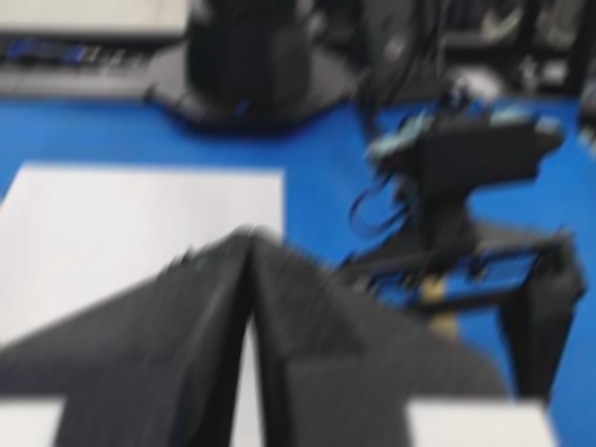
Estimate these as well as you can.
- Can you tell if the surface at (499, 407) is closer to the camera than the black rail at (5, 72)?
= Yes
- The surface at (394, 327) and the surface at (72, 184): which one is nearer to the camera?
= surface at (394, 327)
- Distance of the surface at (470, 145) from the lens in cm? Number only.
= 39.0
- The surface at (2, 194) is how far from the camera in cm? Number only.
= 62.5
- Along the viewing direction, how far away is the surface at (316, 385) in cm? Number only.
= 6.1
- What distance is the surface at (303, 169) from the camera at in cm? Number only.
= 68.3
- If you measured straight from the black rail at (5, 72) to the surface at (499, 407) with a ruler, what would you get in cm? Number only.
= 83.6
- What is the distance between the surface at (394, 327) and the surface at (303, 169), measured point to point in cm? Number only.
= 61.1
